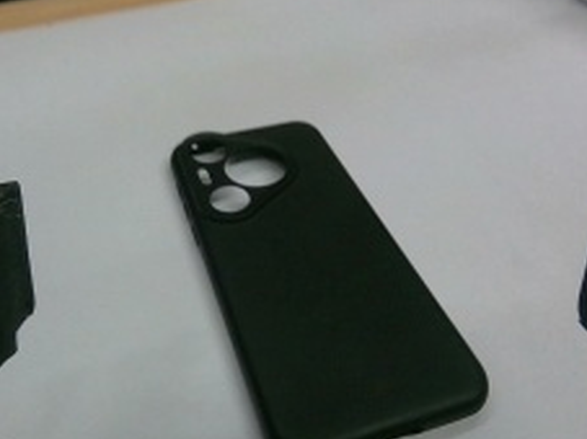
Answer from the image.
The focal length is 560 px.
> I need to know if point column 409, row 11 is closer than 40 inches to the camera. (yes/no)
Yes.
> Which is further off, point column 50, row 388 or point column 262, row 14? Reply in plain English.
Between point column 262, row 14 and point column 50, row 388, the one that lies farther from the camera is point column 262, row 14.
> Of point column 355, row 109 and point column 246, row 380, which has the smaller depth? Reply in plain English.
In the depth comparison of point column 355, row 109 and point column 246, row 380, the closer one is point column 246, row 380.
> What distance is point column 425, row 393 from the camera at? No need to be exact. Reply in plain English.
Measured from the camera, point column 425, row 393 is 7 inches away.
